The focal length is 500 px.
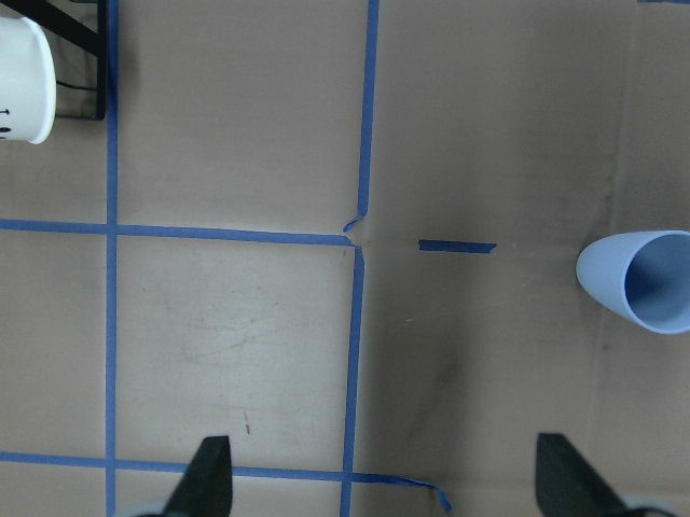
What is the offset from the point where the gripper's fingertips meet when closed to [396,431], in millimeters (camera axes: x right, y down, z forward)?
(35, 115, 336)

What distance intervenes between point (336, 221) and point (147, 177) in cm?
18.5

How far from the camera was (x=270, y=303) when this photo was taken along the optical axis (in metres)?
0.485

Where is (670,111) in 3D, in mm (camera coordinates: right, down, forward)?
(298, -136, 461)

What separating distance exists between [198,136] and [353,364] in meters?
0.264

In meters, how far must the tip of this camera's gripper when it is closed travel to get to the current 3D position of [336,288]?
0.325

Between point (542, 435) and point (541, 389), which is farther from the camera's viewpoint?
point (541, 389)

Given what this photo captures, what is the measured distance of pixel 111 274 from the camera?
48.4 cm

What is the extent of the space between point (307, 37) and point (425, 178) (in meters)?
0.169

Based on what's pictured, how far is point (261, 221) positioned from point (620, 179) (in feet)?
1.121

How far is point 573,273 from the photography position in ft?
1.571

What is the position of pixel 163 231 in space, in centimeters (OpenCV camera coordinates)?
(-17.9, -2.6, 47.8)

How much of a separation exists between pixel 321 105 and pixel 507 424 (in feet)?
1.180

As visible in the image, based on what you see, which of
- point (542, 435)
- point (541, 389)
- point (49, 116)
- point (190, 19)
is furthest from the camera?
point (541, 389)

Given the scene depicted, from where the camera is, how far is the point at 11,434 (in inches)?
19.76

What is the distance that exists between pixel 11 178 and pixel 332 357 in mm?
353

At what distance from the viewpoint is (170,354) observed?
0.492 metres

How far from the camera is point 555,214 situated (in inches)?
18.63

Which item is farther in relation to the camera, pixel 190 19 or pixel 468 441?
pixel 468 441

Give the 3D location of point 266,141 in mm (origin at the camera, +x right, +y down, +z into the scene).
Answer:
(-78, -110, 469)

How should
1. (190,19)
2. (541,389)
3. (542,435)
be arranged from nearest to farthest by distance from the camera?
(542,435) → (190,19) → (541,389)

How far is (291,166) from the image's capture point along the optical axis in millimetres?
471

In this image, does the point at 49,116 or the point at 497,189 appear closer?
the point at 49,116

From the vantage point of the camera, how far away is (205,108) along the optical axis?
467 millimetres

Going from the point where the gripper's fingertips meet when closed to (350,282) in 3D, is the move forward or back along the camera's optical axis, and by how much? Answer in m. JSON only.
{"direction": "forward", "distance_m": 0.322}

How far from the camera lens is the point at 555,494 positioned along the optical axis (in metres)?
0.132

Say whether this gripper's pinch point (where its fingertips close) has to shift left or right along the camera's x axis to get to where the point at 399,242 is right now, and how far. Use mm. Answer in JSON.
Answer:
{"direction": "right", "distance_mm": 36}
